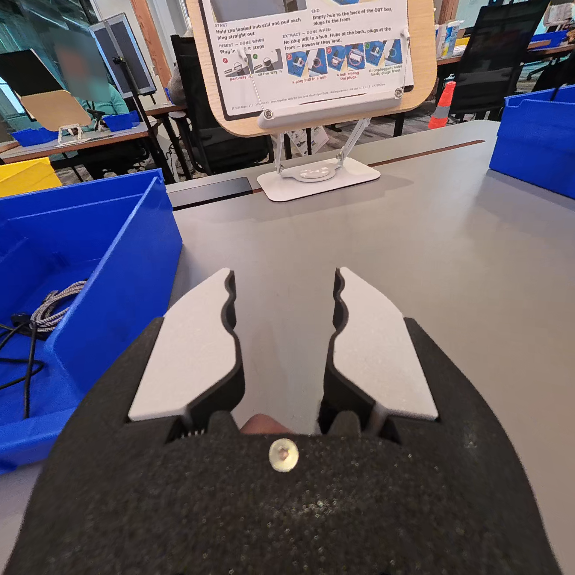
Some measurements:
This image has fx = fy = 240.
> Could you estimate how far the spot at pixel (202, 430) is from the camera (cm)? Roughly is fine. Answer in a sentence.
The estimated depth of the spot at pixel (202, 430) from the camera is 7 centimeters.
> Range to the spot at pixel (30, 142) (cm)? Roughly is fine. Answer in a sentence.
Along the camera's viewing axis, the spot at pixel (30, 142) is 201 centimeters out.
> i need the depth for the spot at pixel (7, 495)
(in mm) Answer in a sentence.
The estimated depth of the spot at pixel (7, 495) from the camera is 155 millimeters.
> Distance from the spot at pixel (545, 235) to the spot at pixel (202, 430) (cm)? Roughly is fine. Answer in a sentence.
A straight line from the spot at pixel (202, 430) to the spot at pixel (545, 235) would be 40 centimeters long.
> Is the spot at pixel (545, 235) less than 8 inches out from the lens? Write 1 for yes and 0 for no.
0
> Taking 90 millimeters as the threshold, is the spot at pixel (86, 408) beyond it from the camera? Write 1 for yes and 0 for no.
0
